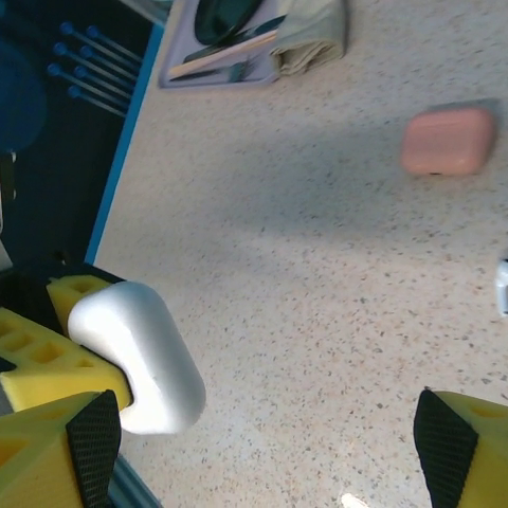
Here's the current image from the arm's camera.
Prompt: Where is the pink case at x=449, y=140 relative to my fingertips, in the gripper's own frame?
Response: Right by 4.7in, up by 0.9in, forward by 8.1in

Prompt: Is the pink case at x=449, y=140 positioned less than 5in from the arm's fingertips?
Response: No

